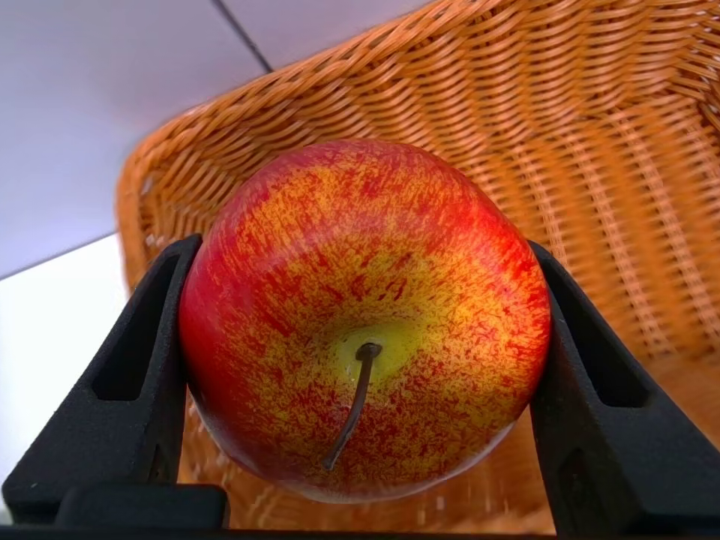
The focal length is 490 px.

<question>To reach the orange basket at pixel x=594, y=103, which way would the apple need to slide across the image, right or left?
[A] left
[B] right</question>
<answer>B</answer>
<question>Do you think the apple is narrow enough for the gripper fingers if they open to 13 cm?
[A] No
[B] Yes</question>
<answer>B</answer>
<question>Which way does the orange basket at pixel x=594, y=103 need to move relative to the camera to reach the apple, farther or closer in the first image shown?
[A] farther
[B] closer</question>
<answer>B</answer>
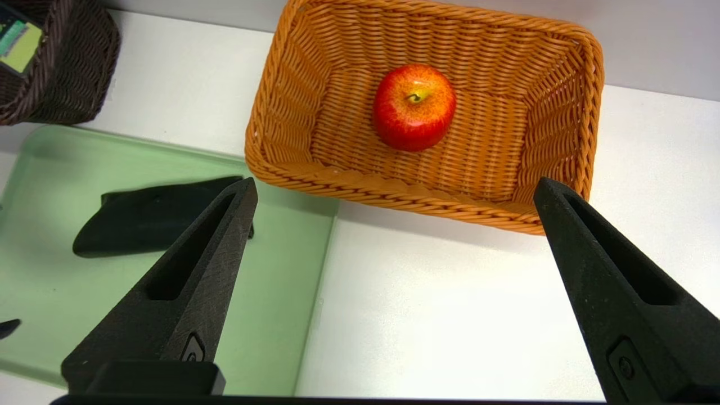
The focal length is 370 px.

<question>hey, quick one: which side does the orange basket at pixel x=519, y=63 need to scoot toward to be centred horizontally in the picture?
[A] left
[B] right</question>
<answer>A</answer>
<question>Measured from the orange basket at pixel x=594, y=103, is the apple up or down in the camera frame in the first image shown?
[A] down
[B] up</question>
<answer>A</answer>
